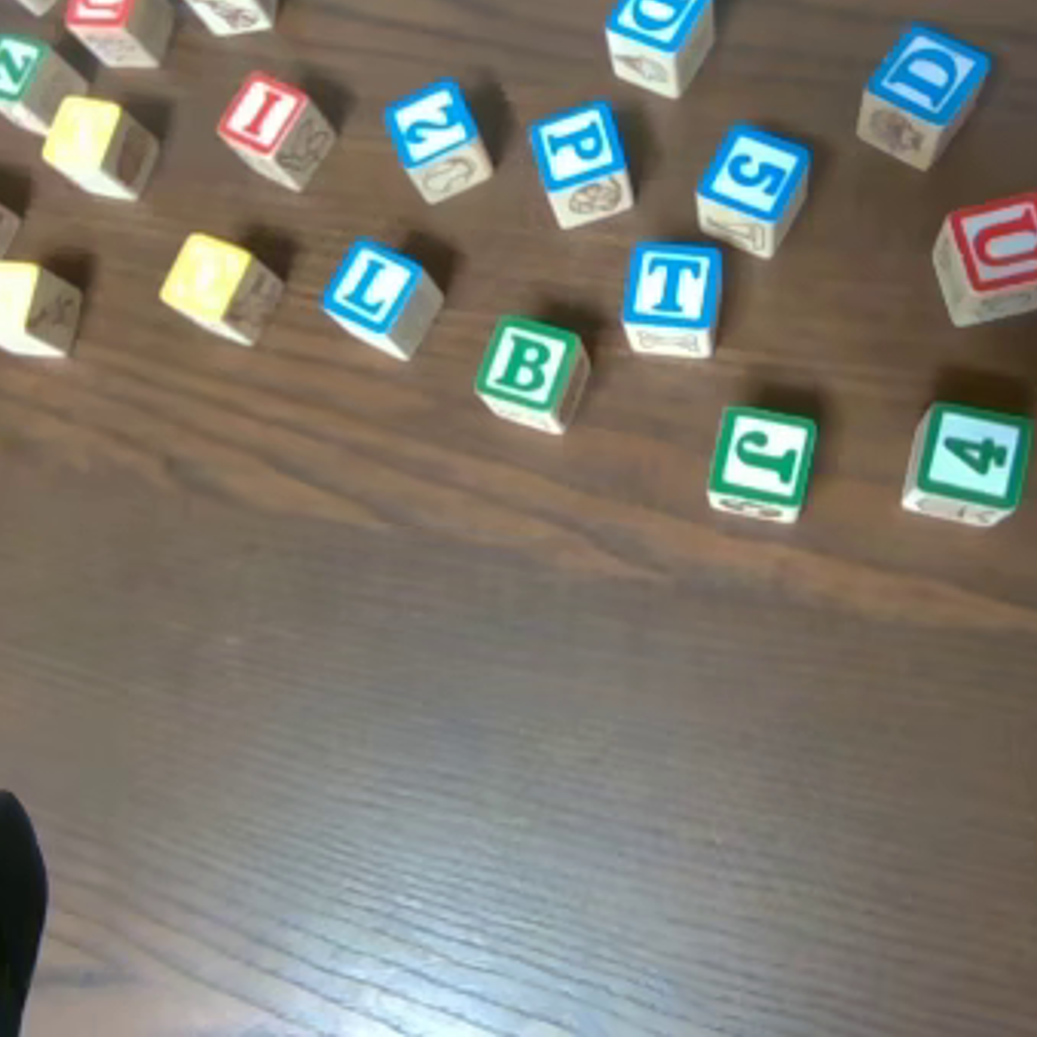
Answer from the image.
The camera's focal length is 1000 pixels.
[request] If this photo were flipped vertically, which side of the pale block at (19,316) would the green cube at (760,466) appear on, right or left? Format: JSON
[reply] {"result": "right"}
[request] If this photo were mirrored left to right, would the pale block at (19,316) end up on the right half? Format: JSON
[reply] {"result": "yes"}
